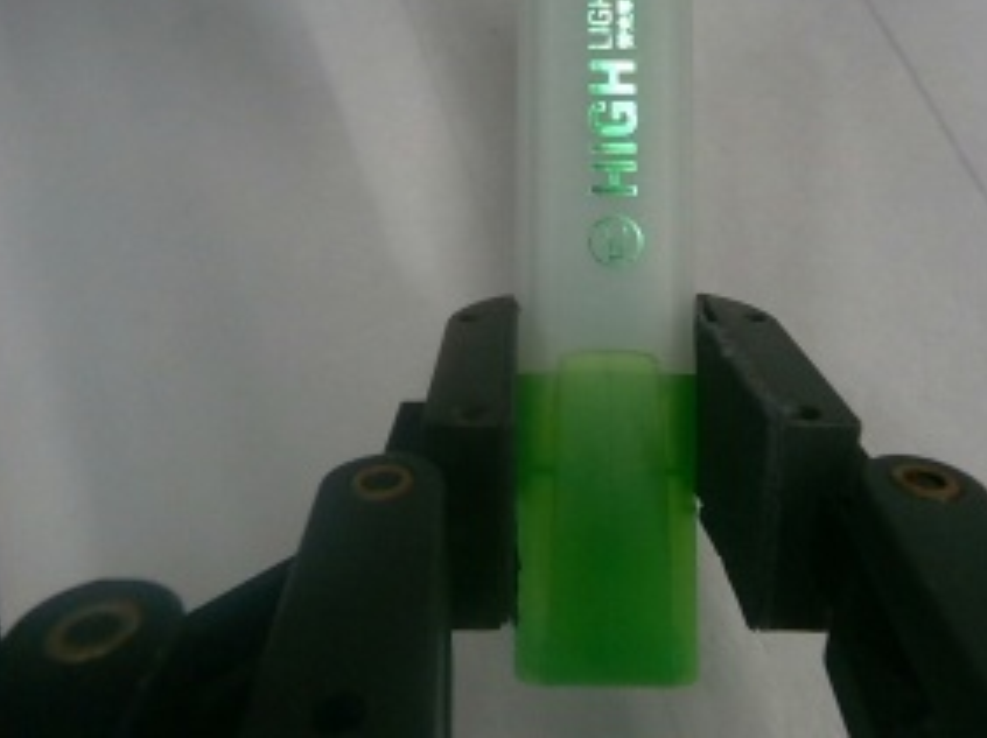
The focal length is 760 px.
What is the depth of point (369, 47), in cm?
16.6
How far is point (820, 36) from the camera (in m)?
0.158
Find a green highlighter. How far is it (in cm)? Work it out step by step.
Location: (607, 627)
Edge pixels: (523, 292), (691, 292)
Apparent size = 691 − 523 = 168 px
Actual size ≈ 1.9 cm
Depth = focal length × actual size / apparent size = 760 × 1.9 / 168 = 8.6 cm
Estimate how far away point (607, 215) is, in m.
0.085
